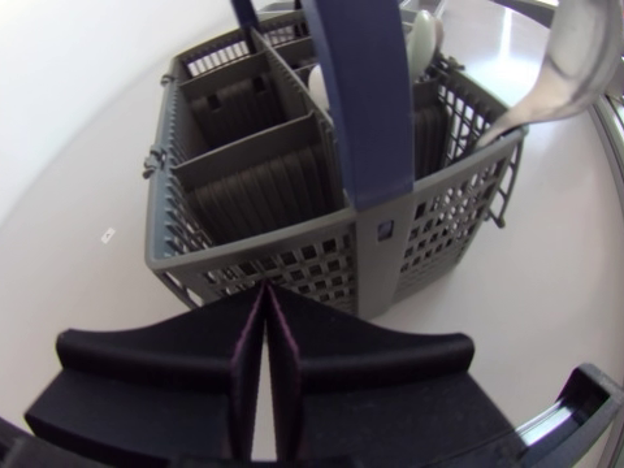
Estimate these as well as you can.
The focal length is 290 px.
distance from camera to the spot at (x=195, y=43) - 0.600 meters
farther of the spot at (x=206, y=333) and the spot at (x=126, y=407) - the spot at (x=206, y=333)
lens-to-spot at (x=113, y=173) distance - 0.327 meters
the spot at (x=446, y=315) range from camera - 0.171 meters
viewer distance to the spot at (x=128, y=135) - 0.379 meters
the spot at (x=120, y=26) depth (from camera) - 0.445 meters
